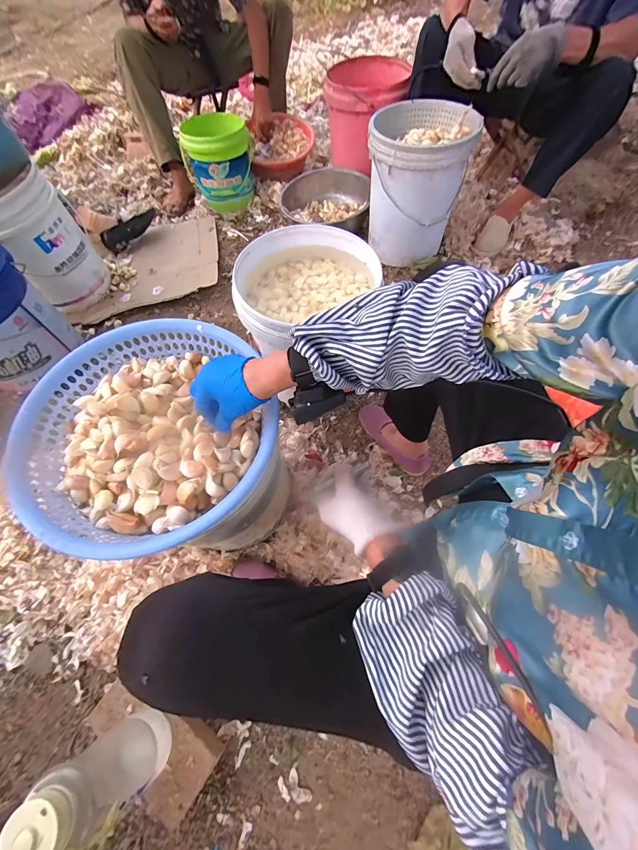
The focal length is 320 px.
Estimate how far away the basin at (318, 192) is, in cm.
136.1
